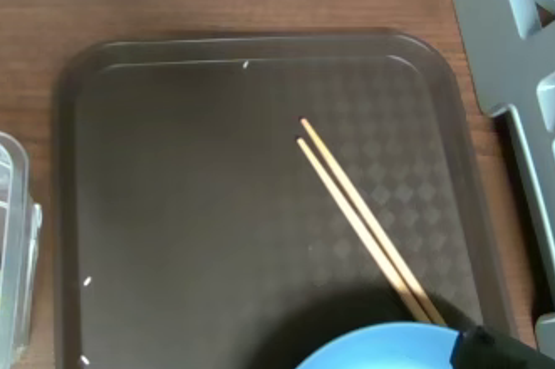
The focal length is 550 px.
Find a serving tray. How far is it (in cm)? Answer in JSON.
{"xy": [163, 197], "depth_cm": 37.8}
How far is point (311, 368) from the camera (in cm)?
31.8
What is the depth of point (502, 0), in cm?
39.8
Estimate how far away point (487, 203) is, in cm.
39.6
